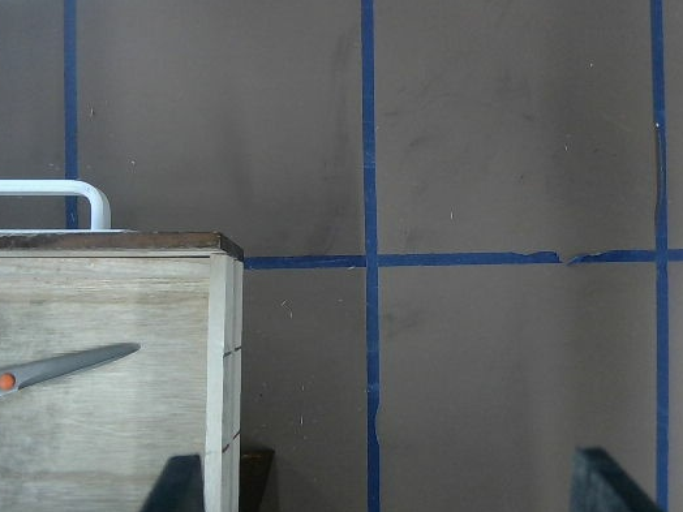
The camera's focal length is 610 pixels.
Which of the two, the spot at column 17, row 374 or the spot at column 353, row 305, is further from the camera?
spot at column 353, row 305
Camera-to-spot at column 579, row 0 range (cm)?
49.2
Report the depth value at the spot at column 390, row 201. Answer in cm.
49.5
